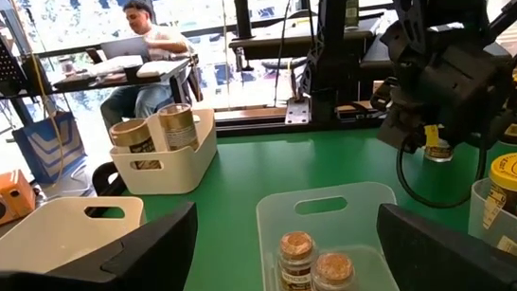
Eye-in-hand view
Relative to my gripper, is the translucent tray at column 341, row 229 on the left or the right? Right
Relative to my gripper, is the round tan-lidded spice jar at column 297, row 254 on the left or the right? Right
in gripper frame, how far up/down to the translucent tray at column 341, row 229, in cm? Down: 13.2 cm
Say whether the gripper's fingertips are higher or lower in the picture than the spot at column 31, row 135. Lower
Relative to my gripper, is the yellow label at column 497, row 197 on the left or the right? Right
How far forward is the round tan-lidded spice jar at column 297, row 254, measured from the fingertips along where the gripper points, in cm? 13.3 cm
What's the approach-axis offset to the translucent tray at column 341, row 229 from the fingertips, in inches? 7.9 in
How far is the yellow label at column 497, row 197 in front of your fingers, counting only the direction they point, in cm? 15.2 cm
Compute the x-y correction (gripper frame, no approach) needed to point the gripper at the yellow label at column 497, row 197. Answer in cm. Right: 21.3 cm, down: 6.8 cm
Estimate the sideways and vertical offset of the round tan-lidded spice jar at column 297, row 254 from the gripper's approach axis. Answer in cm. Right: 3.1 cm, down: 11.4 cm
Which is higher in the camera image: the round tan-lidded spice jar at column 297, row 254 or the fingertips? The fingertips
